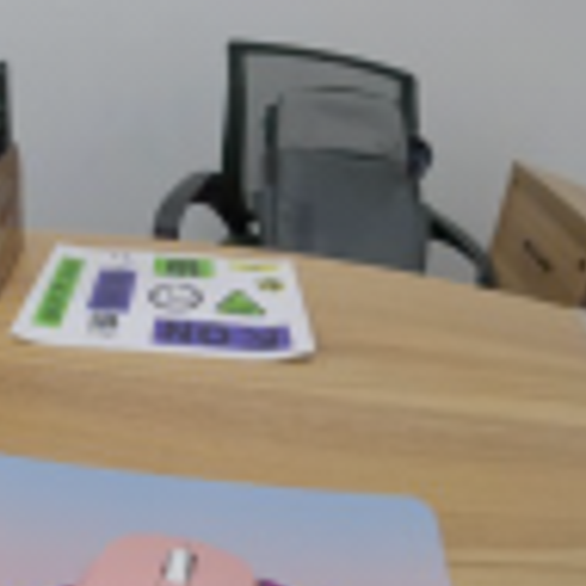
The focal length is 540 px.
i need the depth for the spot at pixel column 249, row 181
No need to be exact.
about 1.12 m
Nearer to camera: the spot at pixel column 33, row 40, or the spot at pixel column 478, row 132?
the spot at pixel column 33, row 40
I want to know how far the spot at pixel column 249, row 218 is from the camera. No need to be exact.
about 1.17 m
